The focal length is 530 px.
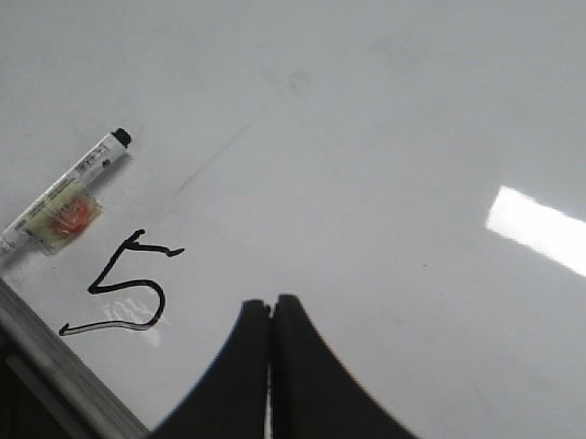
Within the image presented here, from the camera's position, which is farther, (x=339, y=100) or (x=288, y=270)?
(x=339, y=100)

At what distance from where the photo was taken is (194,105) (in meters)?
0.40

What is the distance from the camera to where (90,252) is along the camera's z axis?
14.40 inches

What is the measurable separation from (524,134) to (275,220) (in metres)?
0.16

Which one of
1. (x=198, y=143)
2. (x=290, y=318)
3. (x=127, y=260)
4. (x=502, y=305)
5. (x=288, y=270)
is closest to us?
(x=290, y=318)

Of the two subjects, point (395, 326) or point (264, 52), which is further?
point (264, 52)

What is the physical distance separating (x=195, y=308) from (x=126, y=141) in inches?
5.59

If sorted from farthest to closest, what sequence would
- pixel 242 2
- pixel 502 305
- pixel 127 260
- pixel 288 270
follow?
pixel 242 2 → pixel 127 260 → pixel 288 270 → pixel 502 305

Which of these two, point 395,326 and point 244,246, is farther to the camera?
point 244,246

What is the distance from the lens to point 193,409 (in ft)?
0.24

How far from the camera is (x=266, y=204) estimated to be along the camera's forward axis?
0.35 meters

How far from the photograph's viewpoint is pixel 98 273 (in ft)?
1.17

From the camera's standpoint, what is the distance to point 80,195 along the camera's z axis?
369 mm

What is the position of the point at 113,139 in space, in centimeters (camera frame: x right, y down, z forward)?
(-12.8, -5.7, 37.7)

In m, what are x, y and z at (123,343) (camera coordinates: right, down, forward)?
(-0.105, 0.076, 0.333)

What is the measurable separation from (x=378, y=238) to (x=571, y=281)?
10.1 centimetres

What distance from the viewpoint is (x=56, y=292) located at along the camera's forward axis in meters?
0.36

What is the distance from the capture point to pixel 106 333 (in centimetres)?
33.8

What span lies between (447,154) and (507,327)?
0.350ft

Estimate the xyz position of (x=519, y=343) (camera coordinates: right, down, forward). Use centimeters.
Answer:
(11.5, 6.2, 28.1)

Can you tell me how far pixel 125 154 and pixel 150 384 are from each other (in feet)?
0.55

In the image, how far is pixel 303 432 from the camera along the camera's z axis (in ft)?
0.23

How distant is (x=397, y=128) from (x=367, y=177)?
0.04m
